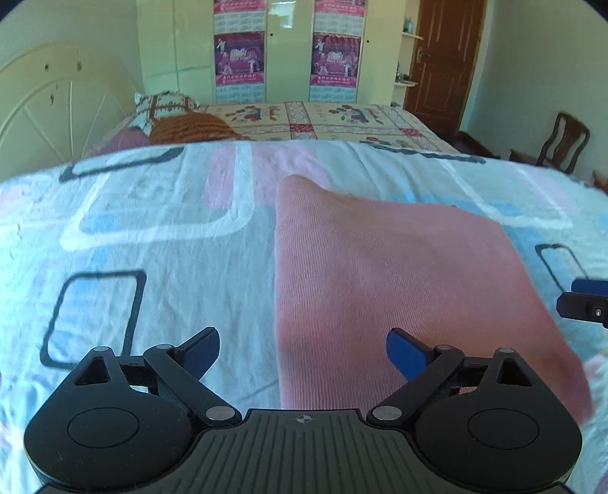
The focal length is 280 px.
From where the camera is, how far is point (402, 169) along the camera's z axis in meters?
0.38

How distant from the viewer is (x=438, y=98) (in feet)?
8.25

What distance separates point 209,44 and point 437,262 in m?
2.26

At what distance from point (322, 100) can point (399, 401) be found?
94.69 inches

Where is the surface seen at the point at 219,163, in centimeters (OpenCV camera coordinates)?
(-12.0, -13.8, 36.4)

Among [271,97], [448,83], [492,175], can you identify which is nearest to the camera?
[492,175]

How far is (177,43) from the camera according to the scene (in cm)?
148.5

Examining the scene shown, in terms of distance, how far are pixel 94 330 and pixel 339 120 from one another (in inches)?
58.83

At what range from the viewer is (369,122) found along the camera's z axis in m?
1.40

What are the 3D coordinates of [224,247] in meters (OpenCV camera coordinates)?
(-0.075, -0.015, 0.255)

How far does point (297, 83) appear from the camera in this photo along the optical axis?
191.5 centimetres

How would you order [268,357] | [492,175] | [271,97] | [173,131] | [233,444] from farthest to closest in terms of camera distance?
[271,97] → [173,131] → [492,175] → [268,357] → [233,444]

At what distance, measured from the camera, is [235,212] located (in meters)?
0.29

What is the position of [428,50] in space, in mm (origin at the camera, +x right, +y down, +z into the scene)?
(1249, -2173, 2094)

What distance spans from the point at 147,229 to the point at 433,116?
3.31 meters

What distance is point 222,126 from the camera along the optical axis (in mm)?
1123

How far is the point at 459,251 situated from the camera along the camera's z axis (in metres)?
0.24

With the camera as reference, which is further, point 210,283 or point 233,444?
point 210,283

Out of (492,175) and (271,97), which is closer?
(492,175)

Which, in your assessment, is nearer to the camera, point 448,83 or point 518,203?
point 518,203

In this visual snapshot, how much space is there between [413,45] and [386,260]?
3005 millimetres

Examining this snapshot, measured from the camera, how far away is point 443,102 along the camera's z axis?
2.55 meters

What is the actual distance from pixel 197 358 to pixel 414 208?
259 millimetres
